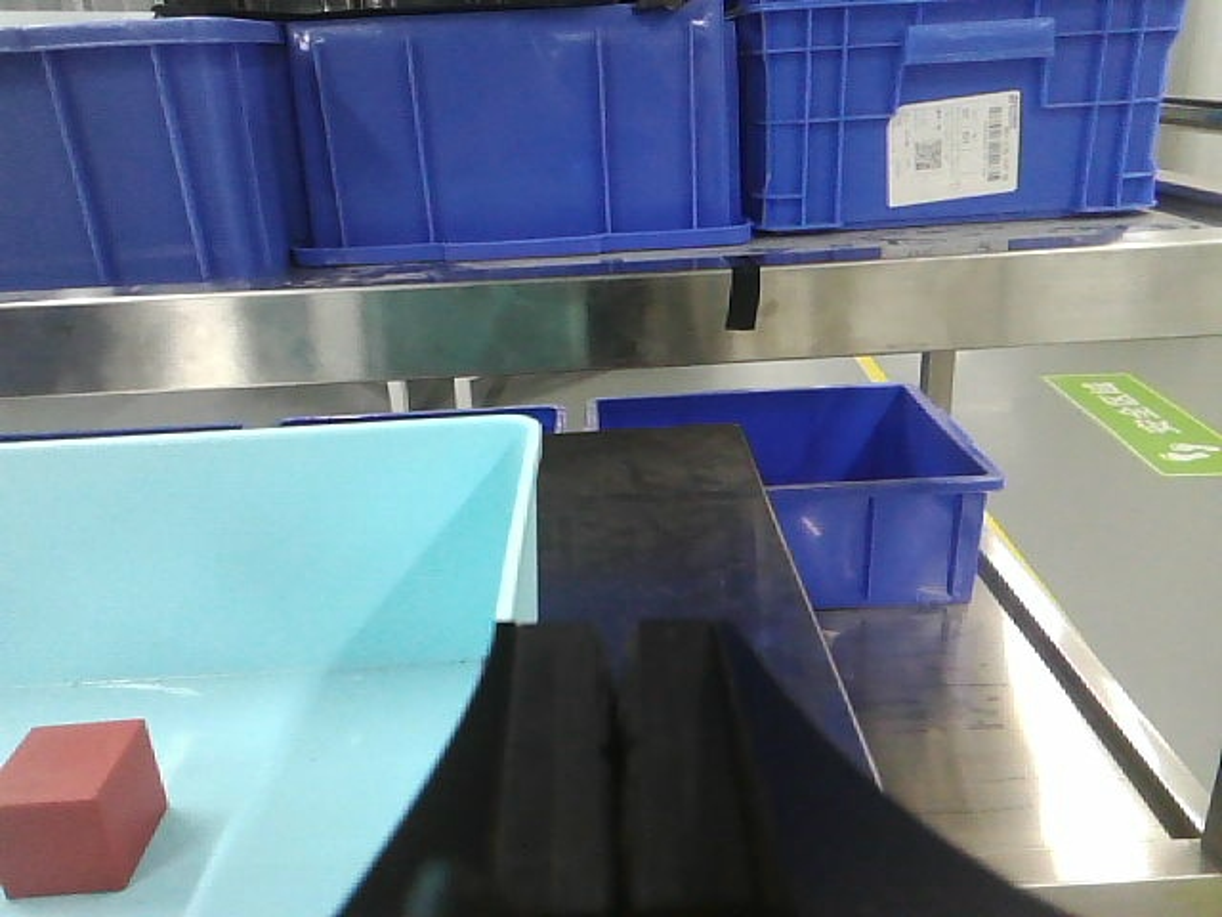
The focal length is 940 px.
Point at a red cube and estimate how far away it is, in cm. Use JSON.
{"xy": [83, 793], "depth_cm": 26.7}
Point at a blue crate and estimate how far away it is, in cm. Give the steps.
Pixel: (1062, 77)
Endpoints: (743, 115), (1158, 115)
Size in pixels = 1158 − 743 = 415 px
True size ≈ 31.2 cm
Depth = focal length × true size ÷ size in pixels = 940 × 31.2 ÷ 415 = 70.7 cm
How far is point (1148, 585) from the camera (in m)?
1.805
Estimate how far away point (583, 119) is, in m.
0.712
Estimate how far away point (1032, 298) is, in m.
0.570
